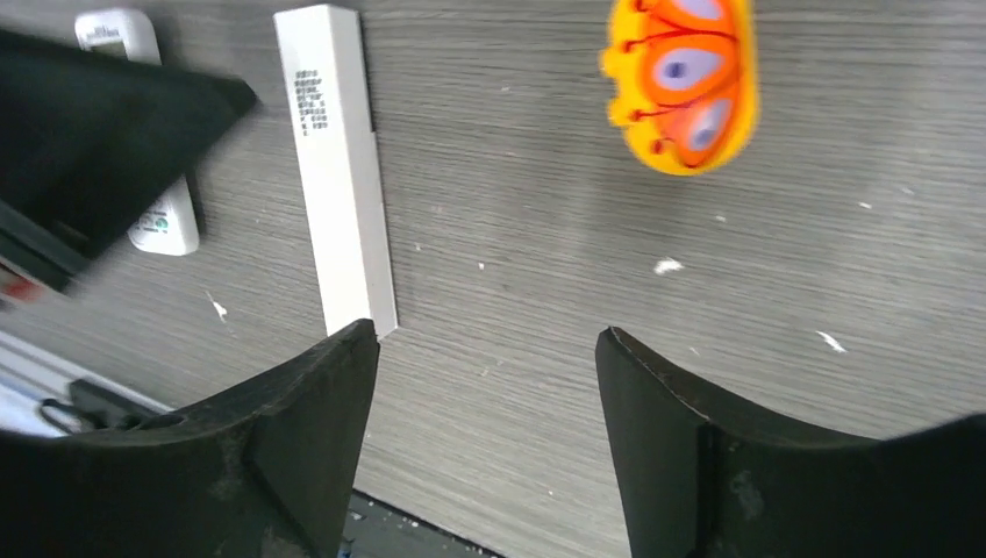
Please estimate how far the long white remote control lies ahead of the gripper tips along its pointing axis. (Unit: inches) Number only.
7.1

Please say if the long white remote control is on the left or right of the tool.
left

